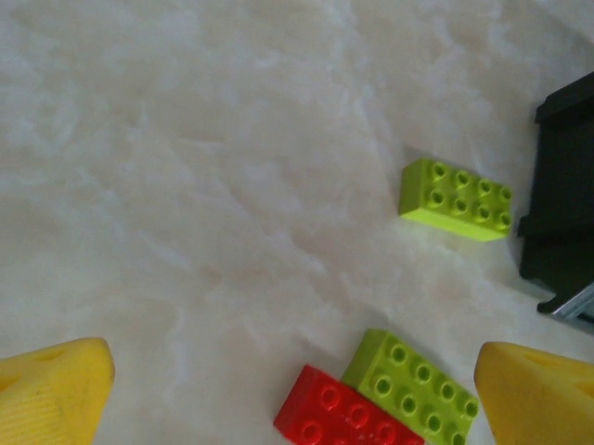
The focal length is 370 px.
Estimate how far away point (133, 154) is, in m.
0.173
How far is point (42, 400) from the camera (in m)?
0.070
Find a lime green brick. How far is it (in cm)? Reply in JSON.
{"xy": [386, 371], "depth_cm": 16.9}
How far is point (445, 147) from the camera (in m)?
0.235
